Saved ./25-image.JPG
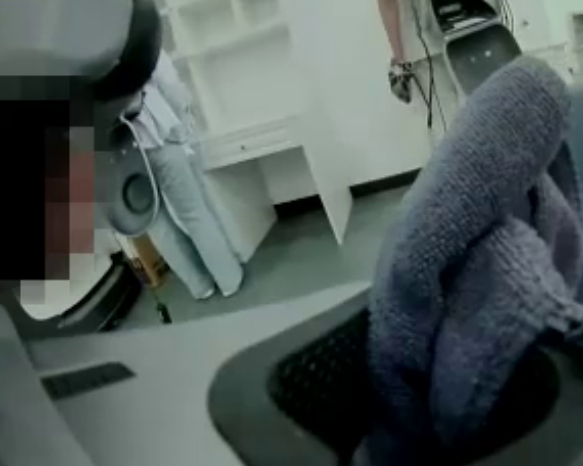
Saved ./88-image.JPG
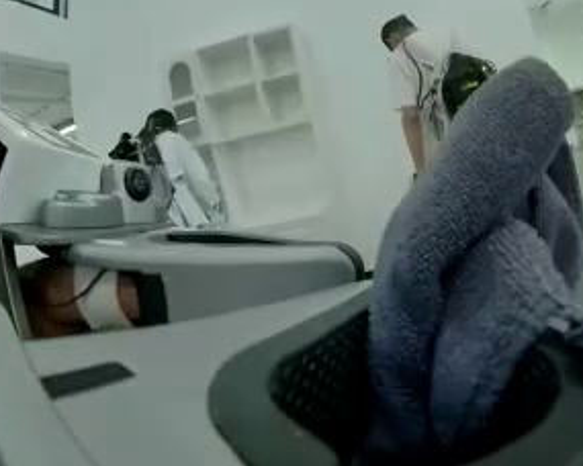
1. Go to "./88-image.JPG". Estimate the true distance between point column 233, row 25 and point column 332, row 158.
approx 112 cm
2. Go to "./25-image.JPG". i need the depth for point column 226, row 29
Its depth is about 178 cm.
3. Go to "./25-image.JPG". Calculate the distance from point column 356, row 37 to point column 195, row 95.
Around 106 cm.
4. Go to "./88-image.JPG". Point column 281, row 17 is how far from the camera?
Close to 181 cm.
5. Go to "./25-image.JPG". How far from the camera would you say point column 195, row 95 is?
191 cm, roughly.
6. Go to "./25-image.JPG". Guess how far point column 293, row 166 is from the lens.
About 222 cm from the camera.
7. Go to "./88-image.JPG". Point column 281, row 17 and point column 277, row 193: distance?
About 117 cm, straight-line.
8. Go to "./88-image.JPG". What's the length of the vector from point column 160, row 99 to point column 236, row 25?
71 cm or so.
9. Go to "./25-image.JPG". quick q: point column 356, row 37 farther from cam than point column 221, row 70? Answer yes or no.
no
